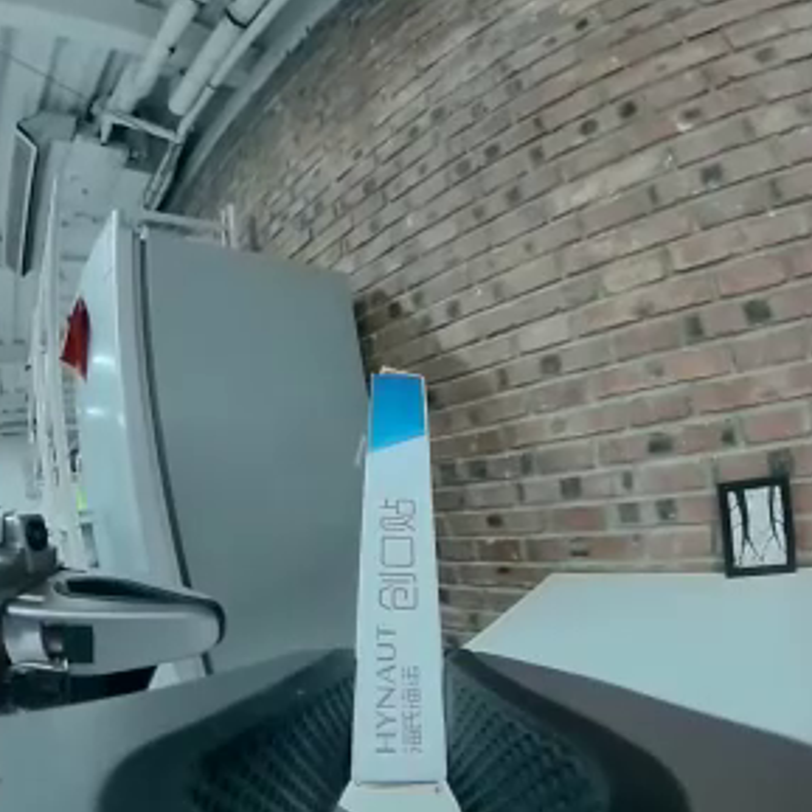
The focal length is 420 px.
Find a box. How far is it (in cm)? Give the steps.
Pixel: (391, 602)
Endpoints: (361, 583), (436, 583)
Size in pixels = 436 - 361 = 75 px
Real size ≈ 2.1 cm
Depth = focal length · real size / size in pixels = 420 · 2.1 / 75 = 11.8 cm
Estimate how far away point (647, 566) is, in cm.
68.9
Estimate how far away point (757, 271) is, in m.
0.520
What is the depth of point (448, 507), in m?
0.975
